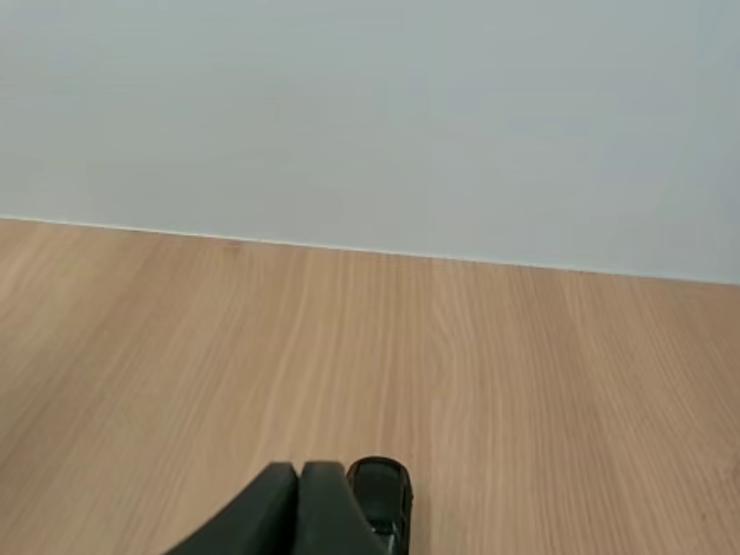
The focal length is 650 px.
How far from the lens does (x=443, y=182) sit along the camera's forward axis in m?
0.409

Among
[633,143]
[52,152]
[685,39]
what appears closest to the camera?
[685,39]

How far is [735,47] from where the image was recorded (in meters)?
0.352

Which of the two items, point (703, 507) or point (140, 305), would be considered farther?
point (140, 305)

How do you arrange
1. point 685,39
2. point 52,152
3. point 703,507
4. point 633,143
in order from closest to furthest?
1. point 703,507
2. point 685,39
3. point 633,143
4. point 52,152

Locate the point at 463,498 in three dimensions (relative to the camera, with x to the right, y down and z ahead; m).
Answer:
(0.040, 0.094, 0.271)

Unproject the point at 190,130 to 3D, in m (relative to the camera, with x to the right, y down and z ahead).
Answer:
(-0.109, -0.089, 0.403)

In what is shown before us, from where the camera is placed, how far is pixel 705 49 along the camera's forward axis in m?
0.353

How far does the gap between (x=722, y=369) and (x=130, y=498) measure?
31.0 cm

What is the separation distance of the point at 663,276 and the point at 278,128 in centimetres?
26.9

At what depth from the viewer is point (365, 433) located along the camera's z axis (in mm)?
300

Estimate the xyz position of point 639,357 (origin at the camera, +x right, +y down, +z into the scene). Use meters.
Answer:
(0.151, 0.045, 0.359)

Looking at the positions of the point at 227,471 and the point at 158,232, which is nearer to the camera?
the point at 227,471

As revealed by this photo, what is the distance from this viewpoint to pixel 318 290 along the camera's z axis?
397 mm

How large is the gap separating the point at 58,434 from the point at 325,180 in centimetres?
21.3

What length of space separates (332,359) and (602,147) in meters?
0.203

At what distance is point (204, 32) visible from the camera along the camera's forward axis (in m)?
0.370

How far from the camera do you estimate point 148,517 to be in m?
0.255

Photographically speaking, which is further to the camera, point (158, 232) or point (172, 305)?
point (158, 232)

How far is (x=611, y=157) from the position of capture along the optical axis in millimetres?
391

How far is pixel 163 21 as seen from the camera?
369 mm

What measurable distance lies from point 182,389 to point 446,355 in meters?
0.138

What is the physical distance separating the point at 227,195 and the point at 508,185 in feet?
0.587
